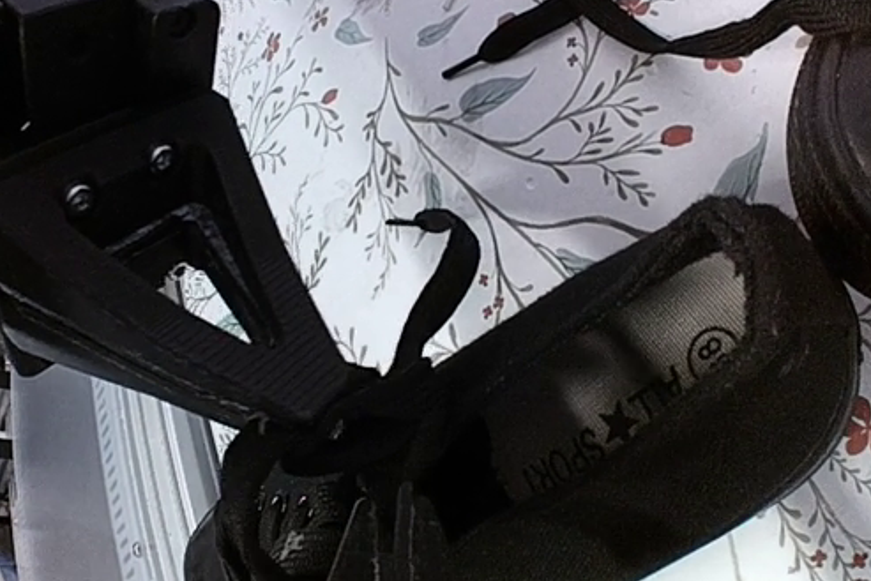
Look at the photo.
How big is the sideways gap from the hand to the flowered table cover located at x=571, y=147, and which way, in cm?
The left-right offset of the flowered table cover located at x=571, y=147 with respect to the end effector is 5.5 centimeters right.
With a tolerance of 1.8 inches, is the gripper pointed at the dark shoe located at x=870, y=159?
Nope.
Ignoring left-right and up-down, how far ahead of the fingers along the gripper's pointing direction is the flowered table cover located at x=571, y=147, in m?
In the pointing direction, the distance still to close between the jaws and the flowered table cover located at x=571, y=147 is 0.106 meters.
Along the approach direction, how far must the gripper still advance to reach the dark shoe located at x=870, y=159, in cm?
Projected onto the approach axis, the distance from the fingertips to the dark shoe located at x=870, y=159 comes to 1.1 centimeters.
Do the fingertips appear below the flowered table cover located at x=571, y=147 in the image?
Yep.
